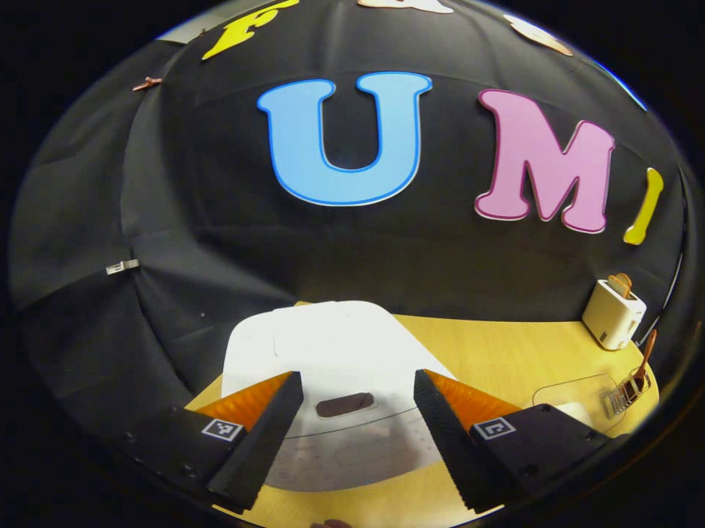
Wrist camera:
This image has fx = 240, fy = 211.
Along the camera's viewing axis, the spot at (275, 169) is 0.416 meters out.
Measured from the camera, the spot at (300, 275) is 0.583 meters away.
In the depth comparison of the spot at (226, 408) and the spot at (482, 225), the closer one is the spot at (226, 408).
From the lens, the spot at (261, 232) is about 0.522 meters away.
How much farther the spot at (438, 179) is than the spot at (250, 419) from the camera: 0.298 meters.
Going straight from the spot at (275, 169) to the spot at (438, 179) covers 0.310 meters.
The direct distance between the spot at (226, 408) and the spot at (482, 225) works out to 0.480 meters.
